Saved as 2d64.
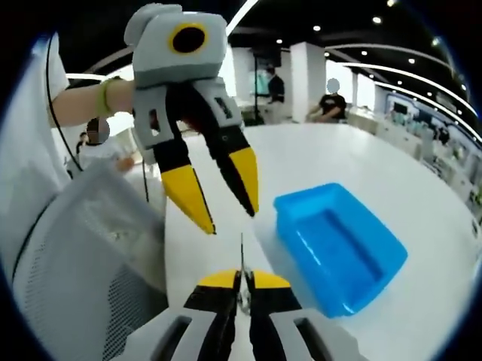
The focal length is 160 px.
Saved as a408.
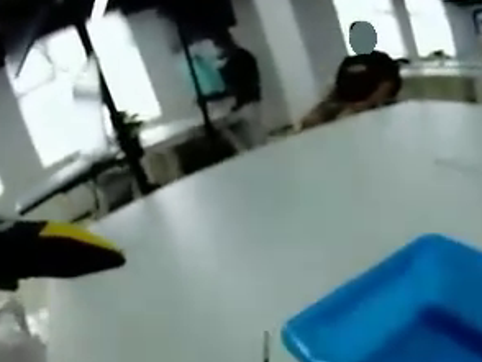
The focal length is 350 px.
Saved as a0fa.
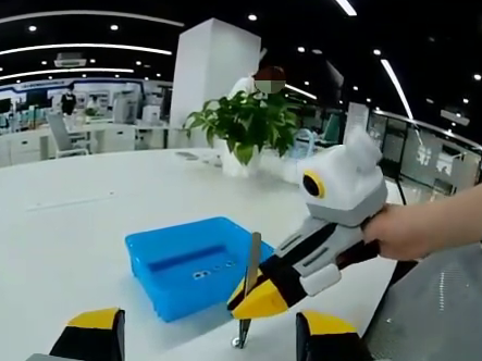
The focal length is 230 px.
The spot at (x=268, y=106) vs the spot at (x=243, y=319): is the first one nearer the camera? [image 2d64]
nope
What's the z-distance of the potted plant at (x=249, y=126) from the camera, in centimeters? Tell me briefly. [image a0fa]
That's 71.5 centimeters.
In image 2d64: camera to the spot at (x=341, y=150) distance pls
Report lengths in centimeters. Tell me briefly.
I'd say 49.6 centimeters.
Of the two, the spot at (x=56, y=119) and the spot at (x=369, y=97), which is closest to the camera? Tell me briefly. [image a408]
That would be the spot at (x=369, y=97).
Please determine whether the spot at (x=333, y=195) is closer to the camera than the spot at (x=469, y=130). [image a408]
yep
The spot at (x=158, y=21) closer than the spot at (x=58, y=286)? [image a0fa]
nope
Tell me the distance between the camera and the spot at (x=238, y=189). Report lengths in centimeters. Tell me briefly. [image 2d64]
Its depth is about 11.4 centimeters.
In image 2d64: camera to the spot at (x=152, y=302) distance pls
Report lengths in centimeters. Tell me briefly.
Depth: 14.4 centimeters.
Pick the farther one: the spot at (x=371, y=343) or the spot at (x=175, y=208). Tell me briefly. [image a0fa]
That's the spot at (x=175, y=208).
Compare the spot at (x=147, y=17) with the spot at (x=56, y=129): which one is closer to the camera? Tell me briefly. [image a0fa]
The spot at (x=56, y=129) is the nearer one.
